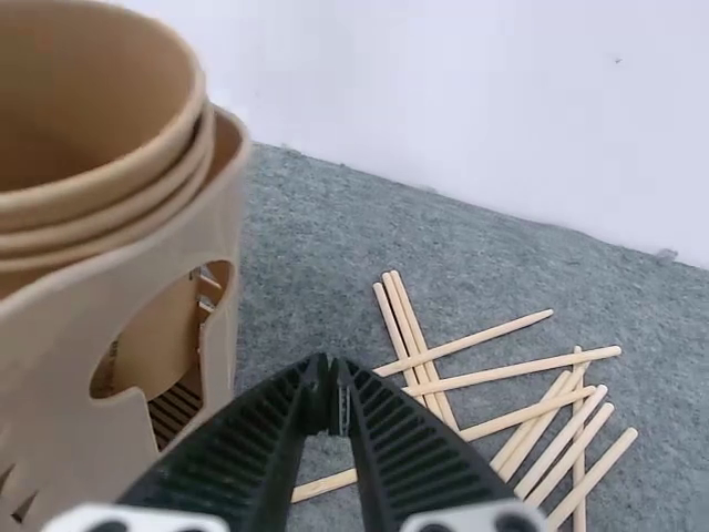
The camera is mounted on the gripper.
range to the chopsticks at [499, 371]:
30 cm.
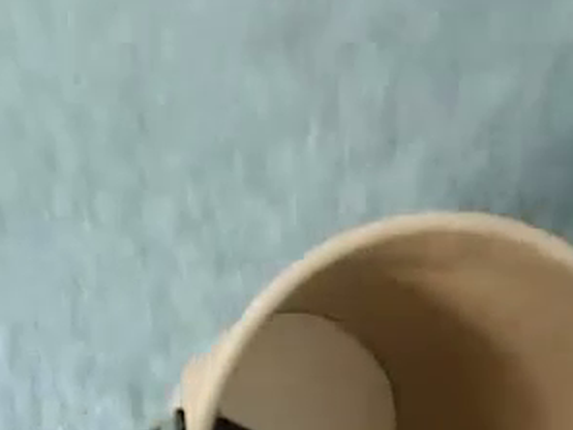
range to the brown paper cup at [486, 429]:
17 cm.
